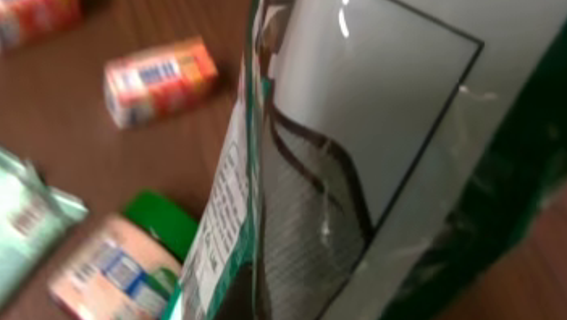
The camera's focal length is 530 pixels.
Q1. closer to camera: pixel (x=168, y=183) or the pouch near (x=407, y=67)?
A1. The pouch near (x=407, y=67) is closer.

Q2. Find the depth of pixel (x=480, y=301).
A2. 45.0 centimeters, roughly.

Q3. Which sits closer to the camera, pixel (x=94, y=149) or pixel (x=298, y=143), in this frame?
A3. Pixel (x=298, y=143) is the nearer one.

